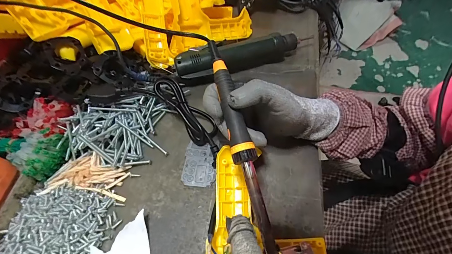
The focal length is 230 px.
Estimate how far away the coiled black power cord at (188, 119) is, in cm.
33.0
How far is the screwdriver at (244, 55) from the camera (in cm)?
39.8
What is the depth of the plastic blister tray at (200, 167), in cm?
31.2
